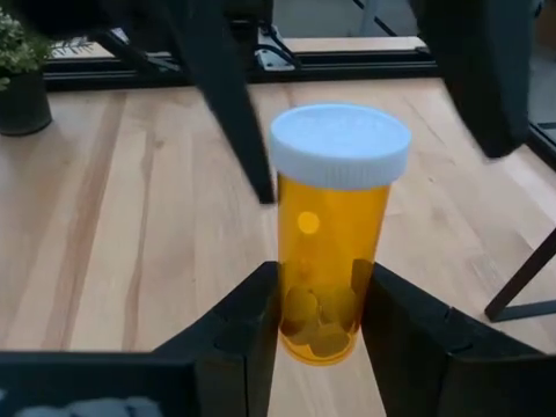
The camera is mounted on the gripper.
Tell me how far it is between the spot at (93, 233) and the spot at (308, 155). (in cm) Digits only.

34.4

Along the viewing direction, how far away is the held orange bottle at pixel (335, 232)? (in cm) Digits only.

7.6

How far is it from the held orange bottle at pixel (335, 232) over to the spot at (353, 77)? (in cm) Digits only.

59.4

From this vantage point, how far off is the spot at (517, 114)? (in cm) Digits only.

7.5

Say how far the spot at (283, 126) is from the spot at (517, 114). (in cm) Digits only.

4.8

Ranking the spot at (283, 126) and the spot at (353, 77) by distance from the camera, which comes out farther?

spot at (353, 77)

